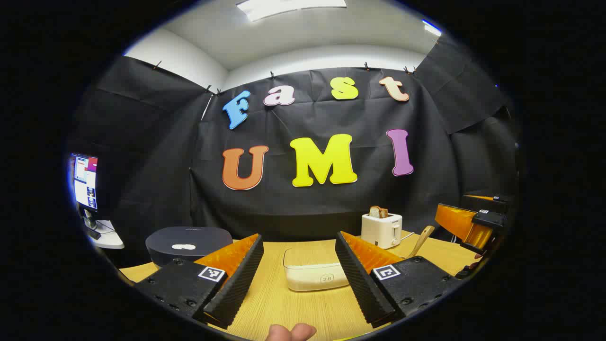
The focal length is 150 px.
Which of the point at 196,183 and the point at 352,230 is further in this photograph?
the point at 196,183

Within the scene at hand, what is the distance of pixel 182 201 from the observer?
30.06 inches

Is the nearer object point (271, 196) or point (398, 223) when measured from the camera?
point (398, 223)

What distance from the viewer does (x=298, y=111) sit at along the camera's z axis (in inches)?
33.27

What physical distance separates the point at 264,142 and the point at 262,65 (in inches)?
56.24

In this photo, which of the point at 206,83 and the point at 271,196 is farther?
the point at 206,83

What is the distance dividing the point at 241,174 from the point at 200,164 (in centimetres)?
36.5

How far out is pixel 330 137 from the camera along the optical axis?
0.77 m

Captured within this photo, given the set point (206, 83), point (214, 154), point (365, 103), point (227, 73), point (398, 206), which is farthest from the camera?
point (227, 73)

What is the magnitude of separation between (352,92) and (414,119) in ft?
1.43

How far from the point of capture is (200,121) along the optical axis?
964 millimetres

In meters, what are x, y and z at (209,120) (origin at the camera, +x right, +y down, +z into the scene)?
(-0.713, -0.464, 0.968)

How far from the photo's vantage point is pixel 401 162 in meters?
0.66

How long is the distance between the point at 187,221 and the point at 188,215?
0.05 m

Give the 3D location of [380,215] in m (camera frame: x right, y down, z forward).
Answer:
(0.322, 0.197, 0.522)

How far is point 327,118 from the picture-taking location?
79.5 cm

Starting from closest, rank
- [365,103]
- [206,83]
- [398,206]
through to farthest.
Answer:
[398,206] → [365,103] → [206,83]

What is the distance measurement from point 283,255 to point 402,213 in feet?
2.10

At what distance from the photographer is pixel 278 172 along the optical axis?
2.591 ft

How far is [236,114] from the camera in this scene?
0.97 metres

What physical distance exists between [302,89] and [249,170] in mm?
701

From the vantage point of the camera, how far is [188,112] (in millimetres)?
841

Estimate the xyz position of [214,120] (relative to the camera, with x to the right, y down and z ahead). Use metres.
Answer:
(-0.664, -0.456, 0.968)
